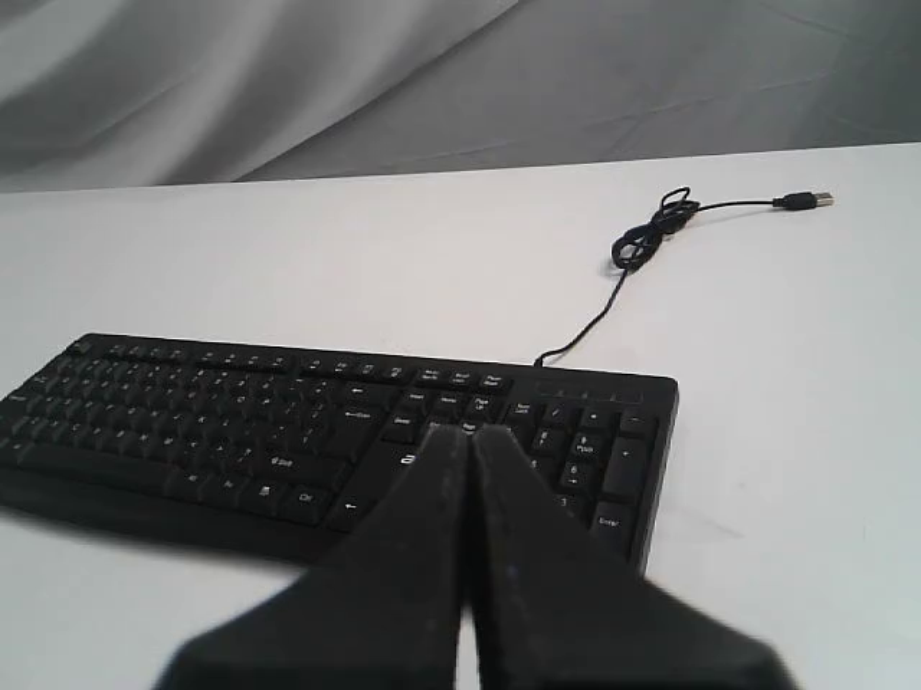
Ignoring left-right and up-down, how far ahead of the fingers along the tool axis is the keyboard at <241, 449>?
about 9.4 in
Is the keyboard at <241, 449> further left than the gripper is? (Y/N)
Y
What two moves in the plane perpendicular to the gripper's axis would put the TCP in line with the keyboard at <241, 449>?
left: 4.7 in, down: 5.1 in
